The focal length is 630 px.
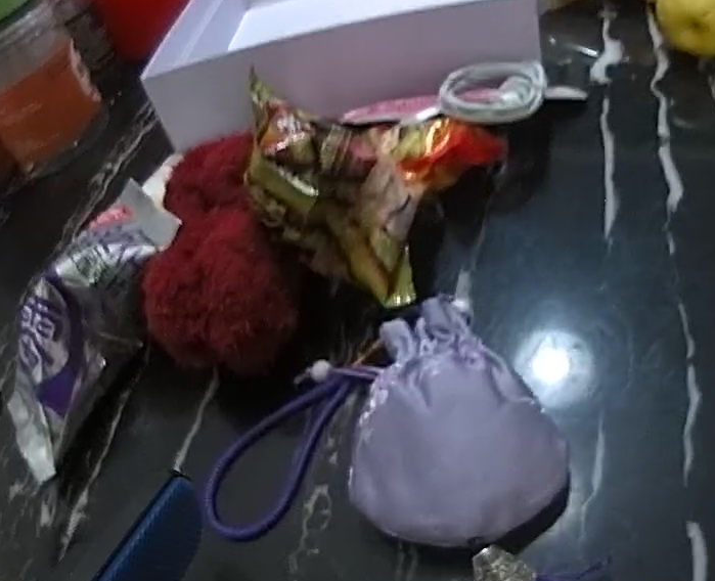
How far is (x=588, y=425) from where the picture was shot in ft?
0.634

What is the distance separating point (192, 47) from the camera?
1.285 feet

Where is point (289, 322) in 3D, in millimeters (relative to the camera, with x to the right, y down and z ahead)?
(-25, 12, 229)

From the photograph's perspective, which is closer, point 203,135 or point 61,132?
point 203,135

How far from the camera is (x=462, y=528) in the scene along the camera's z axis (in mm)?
165

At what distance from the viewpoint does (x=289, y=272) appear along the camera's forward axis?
23.4 cm

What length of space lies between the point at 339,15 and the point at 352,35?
0.495 ft

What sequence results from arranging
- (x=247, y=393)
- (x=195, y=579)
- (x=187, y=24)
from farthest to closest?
(x=187, y=24), (x=247, y=393), (x=195, y=579)

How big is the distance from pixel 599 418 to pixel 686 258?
8.1 centimetres

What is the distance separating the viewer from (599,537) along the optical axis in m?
0.168

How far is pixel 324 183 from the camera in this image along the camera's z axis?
0.713 ft

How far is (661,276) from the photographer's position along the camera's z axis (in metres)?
0.222

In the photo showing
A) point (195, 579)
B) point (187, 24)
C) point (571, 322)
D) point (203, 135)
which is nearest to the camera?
point (195, 579)

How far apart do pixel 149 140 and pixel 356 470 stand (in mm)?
298

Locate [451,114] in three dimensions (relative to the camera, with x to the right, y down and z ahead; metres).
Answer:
(0.040, -0.078, 0.269)

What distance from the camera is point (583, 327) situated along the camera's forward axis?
21.8 cm

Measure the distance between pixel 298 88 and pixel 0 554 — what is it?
0.899 ft

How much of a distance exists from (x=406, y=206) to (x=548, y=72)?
0.561 ft

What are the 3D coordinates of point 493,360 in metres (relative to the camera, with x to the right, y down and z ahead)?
(0.041, 0.021, 0.188)

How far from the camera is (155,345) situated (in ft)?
0.891

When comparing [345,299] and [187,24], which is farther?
[187,24]

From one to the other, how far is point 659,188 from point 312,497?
0.632 ft

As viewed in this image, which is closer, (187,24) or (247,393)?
(247,393)
